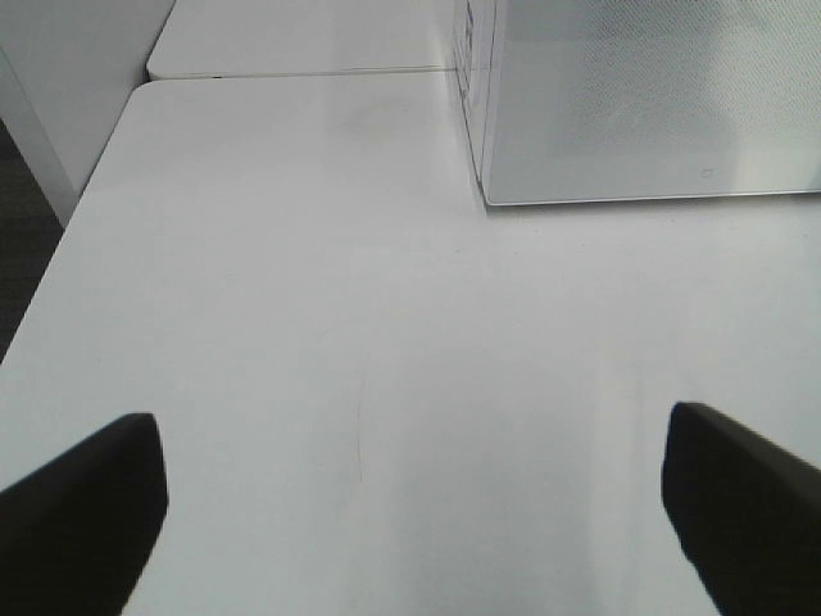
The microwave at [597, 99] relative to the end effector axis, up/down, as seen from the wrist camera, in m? 0.031 up
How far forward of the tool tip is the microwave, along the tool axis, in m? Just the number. 0.370
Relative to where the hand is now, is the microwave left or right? right
